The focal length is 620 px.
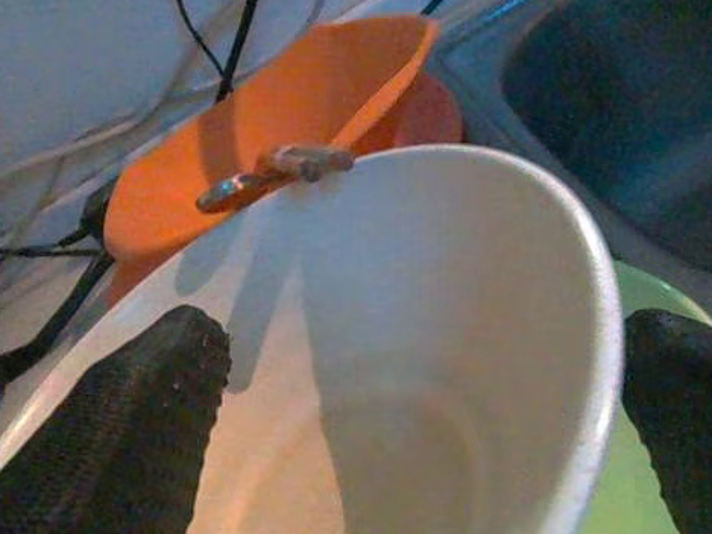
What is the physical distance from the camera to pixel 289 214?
0.155 metres

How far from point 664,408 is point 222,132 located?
325 millimetres

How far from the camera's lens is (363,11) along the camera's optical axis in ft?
1.529

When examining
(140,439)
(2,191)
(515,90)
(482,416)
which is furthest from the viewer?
(2,191)

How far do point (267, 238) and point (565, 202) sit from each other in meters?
0.082

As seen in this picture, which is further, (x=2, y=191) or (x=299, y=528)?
(x=2, y=191)

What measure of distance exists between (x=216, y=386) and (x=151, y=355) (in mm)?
22

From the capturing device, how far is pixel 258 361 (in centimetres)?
16.1

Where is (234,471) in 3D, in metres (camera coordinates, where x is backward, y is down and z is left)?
(-0.155, 0.052, 0.031)

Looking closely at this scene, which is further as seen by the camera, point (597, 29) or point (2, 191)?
point (2, 191)

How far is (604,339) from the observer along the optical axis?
0.079 metres

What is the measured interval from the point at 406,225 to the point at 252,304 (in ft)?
0.152

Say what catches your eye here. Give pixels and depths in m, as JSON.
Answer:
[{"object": "utensil", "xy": [274, 172], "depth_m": 0.162}, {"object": "white bowl", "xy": [396, 424], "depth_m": 0.143}]

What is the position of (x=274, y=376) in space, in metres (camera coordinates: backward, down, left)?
(-0.161, 0.029, 0.022)

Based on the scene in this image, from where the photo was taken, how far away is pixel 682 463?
8.0cm

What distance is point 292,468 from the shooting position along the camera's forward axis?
15.3 cm

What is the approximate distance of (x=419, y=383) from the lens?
143mm

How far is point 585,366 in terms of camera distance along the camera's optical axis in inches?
3.33
